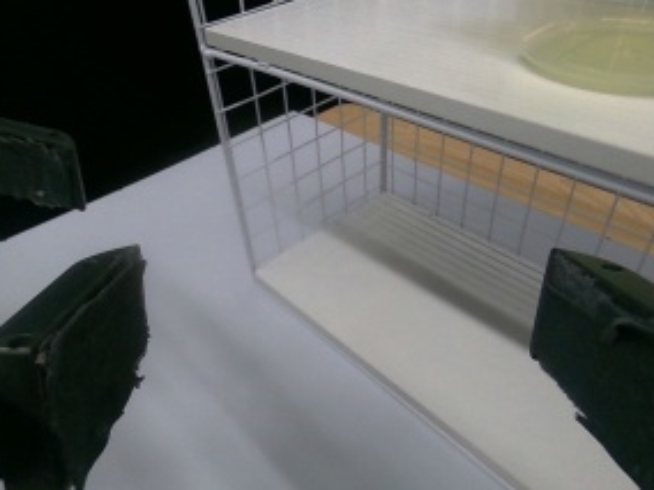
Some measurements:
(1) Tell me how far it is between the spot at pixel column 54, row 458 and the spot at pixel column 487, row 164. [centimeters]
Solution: 53.0
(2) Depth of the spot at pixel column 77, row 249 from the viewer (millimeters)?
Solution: 459
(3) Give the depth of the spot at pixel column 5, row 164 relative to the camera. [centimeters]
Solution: 15.5
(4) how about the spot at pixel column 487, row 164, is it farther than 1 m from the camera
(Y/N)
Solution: N
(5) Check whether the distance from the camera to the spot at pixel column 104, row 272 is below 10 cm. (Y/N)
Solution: Y
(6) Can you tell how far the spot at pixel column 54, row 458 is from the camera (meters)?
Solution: 0.057
